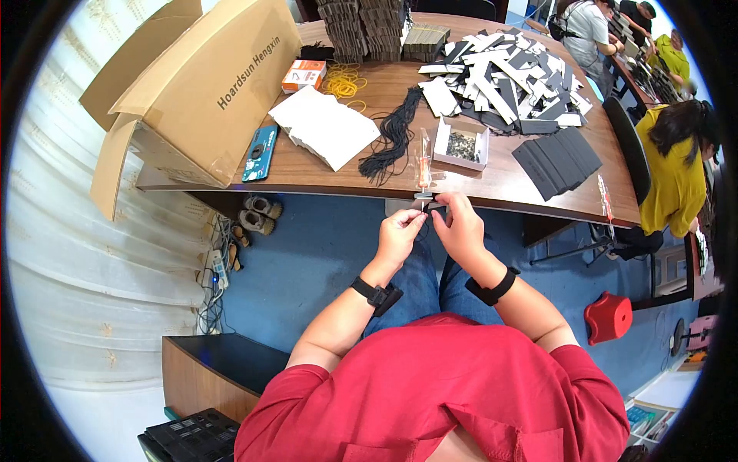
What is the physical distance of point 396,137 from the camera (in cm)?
46.0

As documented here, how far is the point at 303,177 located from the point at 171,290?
1.084 metres

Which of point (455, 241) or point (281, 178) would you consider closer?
point (455, 241)

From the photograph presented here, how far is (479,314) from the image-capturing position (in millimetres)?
487

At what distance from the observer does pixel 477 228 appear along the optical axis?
36.7 cm

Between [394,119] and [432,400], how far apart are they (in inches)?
19.62

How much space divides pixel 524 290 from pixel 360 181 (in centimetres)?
35.7

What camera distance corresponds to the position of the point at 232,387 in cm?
50.4

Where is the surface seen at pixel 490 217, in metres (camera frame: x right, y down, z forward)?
(0.655, -0.033, 1.156)

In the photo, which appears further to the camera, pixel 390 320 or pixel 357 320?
pixel 390 320

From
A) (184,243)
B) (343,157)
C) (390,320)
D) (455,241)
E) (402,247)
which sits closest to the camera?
(455,241)

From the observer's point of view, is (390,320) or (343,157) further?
(390,320)

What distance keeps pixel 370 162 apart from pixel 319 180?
0.355 feet

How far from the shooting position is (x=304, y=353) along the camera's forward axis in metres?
0.332

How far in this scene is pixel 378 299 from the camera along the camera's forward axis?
40.4cm

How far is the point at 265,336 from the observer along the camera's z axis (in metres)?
1.101

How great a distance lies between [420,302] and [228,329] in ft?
3.840

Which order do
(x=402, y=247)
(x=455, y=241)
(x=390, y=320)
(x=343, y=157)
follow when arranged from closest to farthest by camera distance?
(x=455, y=241)
(x=402, y=247)
(x=343, y=157)
(x=390, y=320)

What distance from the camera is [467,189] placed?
1.343ft

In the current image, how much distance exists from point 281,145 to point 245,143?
0.107m

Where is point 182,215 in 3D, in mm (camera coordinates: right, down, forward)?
(-1004, -47, 990)

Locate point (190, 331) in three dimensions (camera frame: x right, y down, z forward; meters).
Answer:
(-1.042, 0.627, 0.988)

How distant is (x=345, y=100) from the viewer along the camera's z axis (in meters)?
0.532
